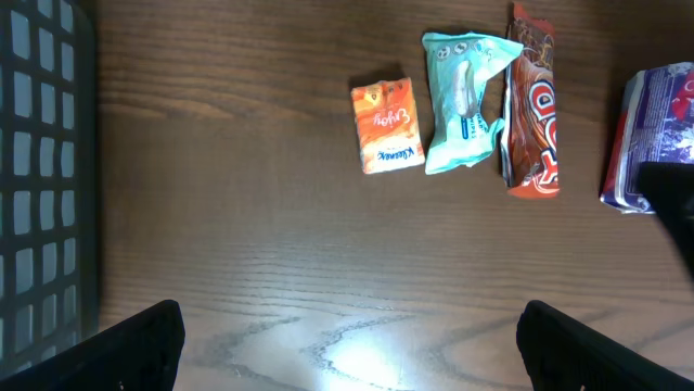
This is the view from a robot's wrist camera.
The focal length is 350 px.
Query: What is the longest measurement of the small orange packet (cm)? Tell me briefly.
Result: Best guess, 7.5 centimeters.
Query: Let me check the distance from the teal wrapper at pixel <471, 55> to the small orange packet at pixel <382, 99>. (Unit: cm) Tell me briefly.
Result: Best guess: 7.9 centimeters.
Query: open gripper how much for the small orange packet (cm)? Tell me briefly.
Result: I'd put it at 4.9 centimeters.
